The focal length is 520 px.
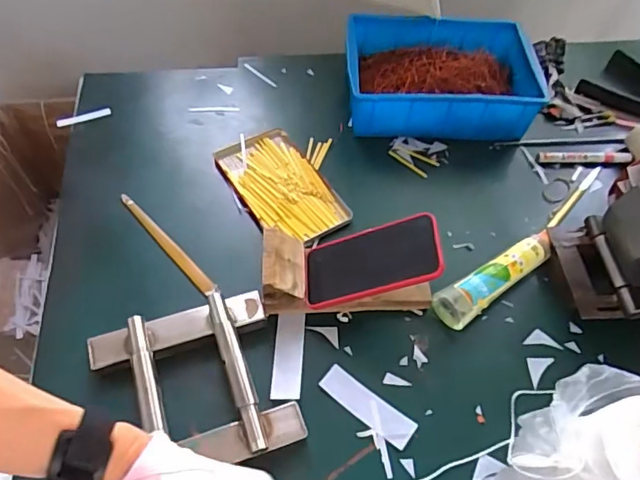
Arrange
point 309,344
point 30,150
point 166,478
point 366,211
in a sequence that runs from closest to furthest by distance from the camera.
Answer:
point 166,478 → point 309,344 → point 366,211 → point 30,150

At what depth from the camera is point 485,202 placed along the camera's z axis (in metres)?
0.743

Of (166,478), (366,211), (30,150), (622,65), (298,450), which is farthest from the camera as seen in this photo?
(30,150)

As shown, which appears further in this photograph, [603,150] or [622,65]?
[622,65]

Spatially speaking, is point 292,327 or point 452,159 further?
point 452,159

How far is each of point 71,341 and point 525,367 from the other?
0.547 meters

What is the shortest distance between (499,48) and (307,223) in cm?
45.2

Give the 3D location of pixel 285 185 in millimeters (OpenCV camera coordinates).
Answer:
(-48, -76, 721)

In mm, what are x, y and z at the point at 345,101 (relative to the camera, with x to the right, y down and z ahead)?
(40, -220, 823)

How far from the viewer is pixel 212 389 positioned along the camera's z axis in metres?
0.561

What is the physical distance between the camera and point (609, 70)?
91.3 cm

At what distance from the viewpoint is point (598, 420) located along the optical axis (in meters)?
0.433

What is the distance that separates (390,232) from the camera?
1.958 feet

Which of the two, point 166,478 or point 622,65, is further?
point 622,65

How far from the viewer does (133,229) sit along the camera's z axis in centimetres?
66.3

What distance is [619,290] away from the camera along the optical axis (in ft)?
2.050

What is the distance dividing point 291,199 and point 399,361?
263 millimetres

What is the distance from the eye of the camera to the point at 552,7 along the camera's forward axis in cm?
128.2

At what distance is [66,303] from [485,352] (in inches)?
20.14

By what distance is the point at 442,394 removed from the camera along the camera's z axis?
57.7cm

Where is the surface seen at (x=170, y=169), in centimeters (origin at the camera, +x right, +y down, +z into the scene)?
(-21.4, -10.1, 73.4)

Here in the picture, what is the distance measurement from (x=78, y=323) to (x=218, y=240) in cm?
20.1

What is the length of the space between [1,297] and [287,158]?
2.446 feet
